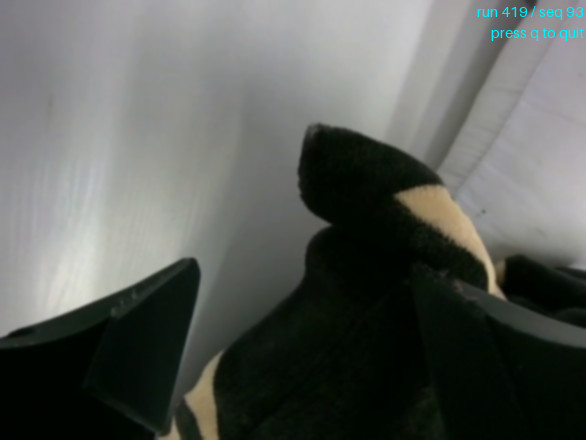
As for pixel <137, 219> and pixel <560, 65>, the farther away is pixel <560, 65>.
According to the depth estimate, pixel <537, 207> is 10in from the camera.
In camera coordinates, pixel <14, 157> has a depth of 7in.
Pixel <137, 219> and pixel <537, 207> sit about 11in from each other.
